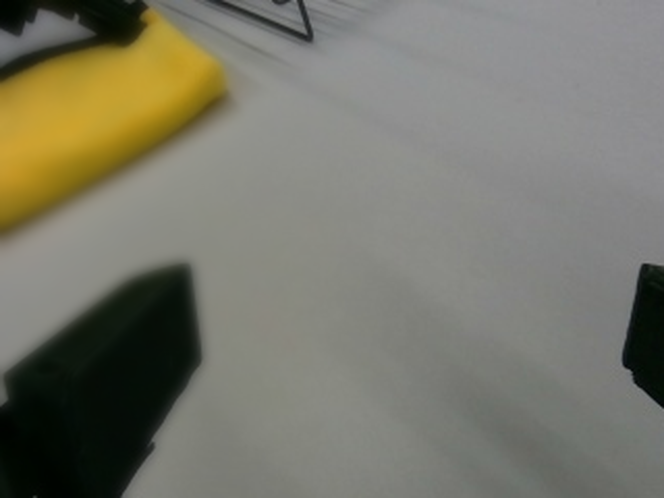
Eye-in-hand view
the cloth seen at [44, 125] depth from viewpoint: 29 cm
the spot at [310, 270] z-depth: 20 cm
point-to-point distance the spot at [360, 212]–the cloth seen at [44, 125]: 21 cm
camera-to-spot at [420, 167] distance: 22 cm
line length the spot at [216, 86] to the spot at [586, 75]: 22 cm
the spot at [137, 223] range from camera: 25 cm
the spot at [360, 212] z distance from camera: 21 cm
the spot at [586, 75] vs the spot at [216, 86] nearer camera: The spot at [586, 75]
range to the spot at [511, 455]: 14 cm
